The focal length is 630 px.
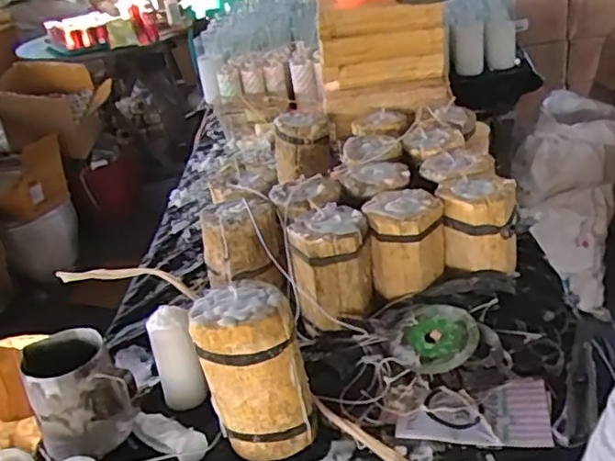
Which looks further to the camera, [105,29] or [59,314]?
[105,29]

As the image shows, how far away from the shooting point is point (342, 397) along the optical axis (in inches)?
25.60

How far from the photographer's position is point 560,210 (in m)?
1.694

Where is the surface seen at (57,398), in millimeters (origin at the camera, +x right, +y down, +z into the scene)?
(-236, 158, 591)

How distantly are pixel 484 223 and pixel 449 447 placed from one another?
0.253 meters

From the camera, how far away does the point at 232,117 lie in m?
1.334

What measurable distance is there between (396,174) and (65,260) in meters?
1.901

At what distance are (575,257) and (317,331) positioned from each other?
4.064 feet

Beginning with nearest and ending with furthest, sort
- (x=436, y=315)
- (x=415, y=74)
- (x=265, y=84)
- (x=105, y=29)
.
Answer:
(x=436, y=315), (x=415, y=74), (x=265, y=84), (x=105, y=29)

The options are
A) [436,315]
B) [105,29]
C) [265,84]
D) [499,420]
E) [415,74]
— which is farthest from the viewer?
[105,29]

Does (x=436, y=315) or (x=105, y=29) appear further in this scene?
(x=105, y=29)

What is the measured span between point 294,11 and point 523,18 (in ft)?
4.379

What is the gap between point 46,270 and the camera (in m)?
2.285

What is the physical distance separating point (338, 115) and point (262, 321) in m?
0.577

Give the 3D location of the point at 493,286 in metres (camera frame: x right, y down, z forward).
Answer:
(0.215, 0.065, 0.724)

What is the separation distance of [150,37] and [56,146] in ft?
2.043

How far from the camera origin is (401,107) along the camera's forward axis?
3.425 feet

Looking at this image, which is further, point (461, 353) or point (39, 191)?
point (39, 191)

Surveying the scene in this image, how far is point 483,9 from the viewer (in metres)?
1.523

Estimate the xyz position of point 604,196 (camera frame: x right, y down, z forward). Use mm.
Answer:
(834, -94, 1756)

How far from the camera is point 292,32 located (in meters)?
1.630

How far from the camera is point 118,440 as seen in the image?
2.077 feet

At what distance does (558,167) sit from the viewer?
167.9 centimetres
